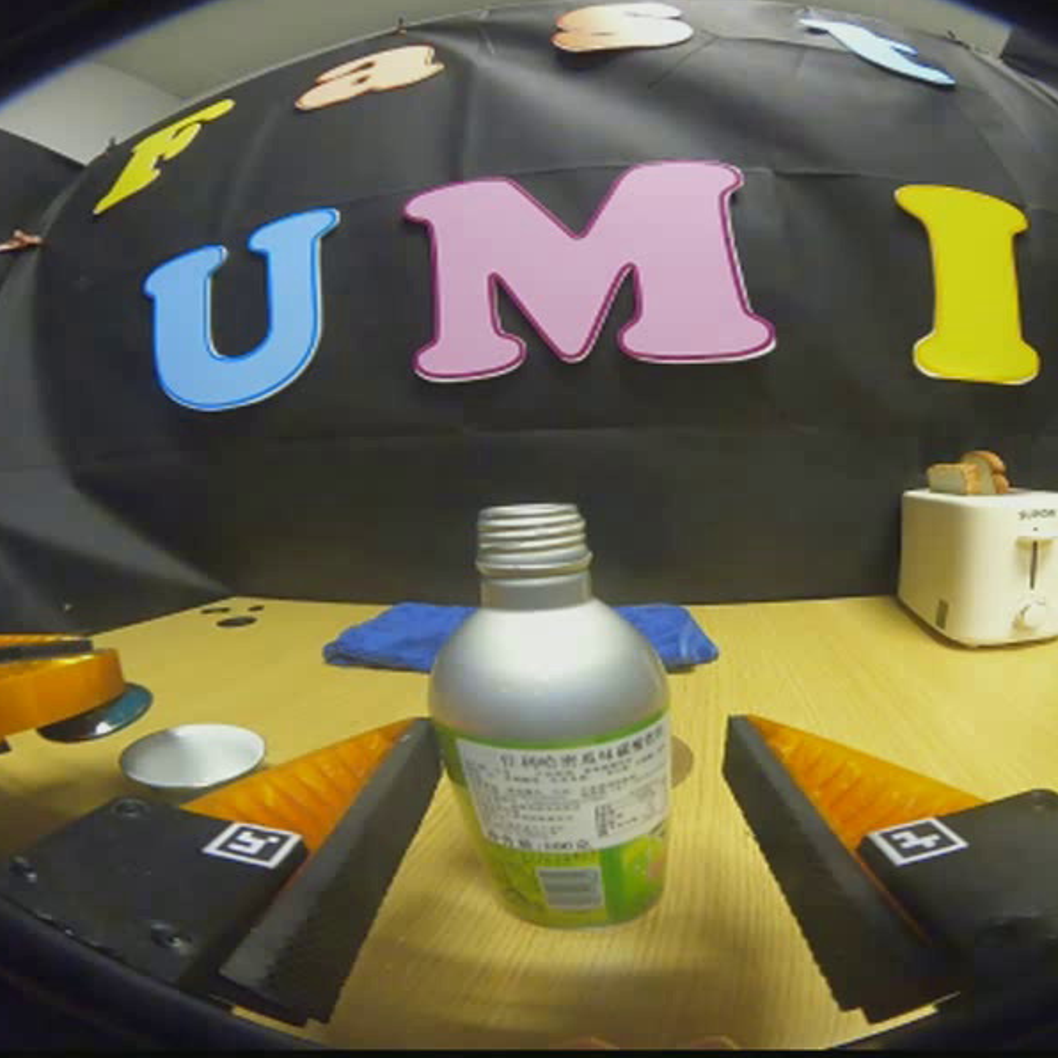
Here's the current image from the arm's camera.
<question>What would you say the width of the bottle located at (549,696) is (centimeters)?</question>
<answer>6.5 centimeters</answer>
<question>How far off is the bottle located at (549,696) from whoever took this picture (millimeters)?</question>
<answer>141 millimeters</answer>
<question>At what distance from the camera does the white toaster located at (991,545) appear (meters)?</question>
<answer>0.384 meters</answer>
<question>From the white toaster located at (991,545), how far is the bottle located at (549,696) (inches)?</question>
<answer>17.0 inches</answer>
